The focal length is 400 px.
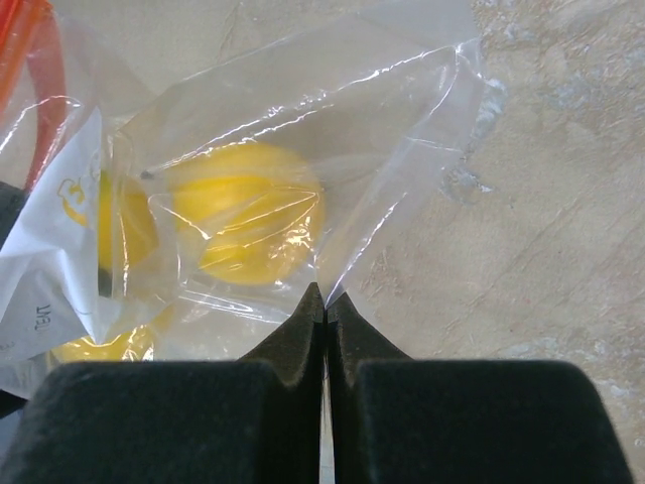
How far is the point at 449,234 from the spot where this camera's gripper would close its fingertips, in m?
0.09

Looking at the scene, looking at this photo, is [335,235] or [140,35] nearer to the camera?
[335,235]

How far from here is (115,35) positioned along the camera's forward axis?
0.28 m

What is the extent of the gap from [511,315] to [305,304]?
0.13 m

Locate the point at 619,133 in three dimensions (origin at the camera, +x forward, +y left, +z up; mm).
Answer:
(161, -119, 47)

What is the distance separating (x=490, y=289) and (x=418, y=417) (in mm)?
190

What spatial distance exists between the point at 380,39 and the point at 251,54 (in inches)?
3.14

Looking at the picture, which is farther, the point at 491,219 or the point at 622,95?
the point at 491,219

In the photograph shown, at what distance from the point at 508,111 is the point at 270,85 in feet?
0.42

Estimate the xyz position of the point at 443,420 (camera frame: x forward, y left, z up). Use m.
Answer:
(0.031, -0.009, -0.014)

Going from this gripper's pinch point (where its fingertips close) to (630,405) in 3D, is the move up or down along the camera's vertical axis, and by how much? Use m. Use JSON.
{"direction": "down", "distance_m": 0.061}

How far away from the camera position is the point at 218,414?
31mm

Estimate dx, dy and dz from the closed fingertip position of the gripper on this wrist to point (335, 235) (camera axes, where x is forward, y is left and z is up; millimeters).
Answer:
(73, -4, 23)

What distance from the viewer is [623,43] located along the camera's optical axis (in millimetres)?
152

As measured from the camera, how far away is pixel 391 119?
0.20 metres

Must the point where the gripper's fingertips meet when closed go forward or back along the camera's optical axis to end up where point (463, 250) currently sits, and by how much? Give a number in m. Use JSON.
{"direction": "forward", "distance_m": 0.056}

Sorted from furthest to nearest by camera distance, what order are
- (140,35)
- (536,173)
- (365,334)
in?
(140,35) → (536,173) → (365,334)

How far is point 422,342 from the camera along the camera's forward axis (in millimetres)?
233

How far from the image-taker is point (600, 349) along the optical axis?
18.8 cm

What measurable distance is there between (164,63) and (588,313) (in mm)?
289

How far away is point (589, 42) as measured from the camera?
157mm

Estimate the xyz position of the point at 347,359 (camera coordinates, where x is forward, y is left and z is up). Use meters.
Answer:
(0.077, -0.003, -0.022)

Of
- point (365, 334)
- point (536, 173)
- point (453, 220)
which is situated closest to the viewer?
point (365, 334)

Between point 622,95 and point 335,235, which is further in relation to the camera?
point 335,235

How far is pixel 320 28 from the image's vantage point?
0.21 m

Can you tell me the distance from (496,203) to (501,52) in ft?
0.22

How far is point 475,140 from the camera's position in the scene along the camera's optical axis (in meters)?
0.19
